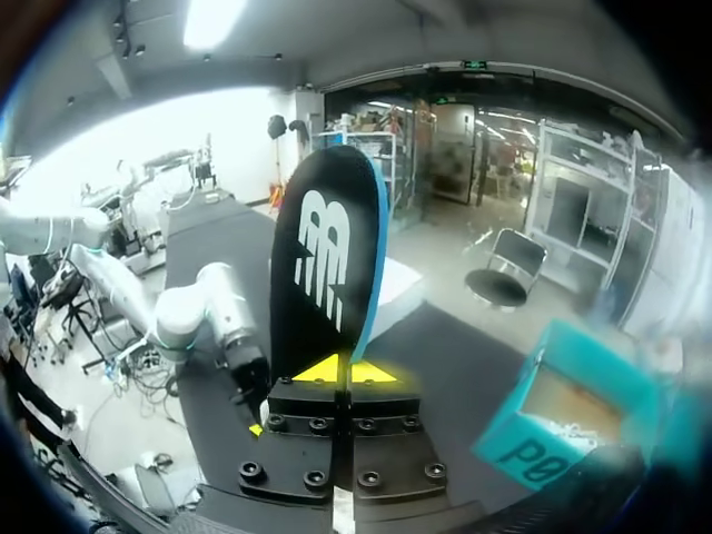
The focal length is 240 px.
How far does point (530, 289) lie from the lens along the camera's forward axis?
39.03 inches

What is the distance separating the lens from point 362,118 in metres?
3.332

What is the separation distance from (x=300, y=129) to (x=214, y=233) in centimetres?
404.5

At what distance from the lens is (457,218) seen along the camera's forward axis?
387.5 centimetres

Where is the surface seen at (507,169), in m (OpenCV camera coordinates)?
(3.298, -2.072, 3.732)

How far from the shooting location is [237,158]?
12.626 ft

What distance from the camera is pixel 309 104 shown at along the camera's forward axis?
4.238 meters

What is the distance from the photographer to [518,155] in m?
3.410

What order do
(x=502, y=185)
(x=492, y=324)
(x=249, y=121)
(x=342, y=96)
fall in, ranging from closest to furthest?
1. (x=492, y=324)
2. (x=249, y=121)
3. (x=502, y=185)
4. (x=342, y=96)

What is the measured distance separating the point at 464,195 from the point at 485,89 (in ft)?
8.149

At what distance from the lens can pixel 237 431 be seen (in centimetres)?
33.0

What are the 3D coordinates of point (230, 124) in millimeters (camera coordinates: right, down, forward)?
(-2237, -2761, 3425)

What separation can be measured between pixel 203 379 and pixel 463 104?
570.3 centimetres

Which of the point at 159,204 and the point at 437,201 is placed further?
the point at 437,201

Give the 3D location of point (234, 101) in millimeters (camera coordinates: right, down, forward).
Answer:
(-2180, -3192, 3231)

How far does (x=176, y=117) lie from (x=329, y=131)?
3.018 metres

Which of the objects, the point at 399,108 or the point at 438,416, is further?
the point at 399,108

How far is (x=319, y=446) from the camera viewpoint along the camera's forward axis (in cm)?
5.7

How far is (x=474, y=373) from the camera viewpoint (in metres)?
0.438

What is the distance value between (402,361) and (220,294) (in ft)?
1.368

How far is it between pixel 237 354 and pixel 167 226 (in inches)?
157.65

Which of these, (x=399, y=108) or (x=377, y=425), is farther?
(x=399, y=108)

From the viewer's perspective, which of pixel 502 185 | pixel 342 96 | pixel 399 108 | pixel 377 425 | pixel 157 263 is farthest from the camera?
pixel 342 96
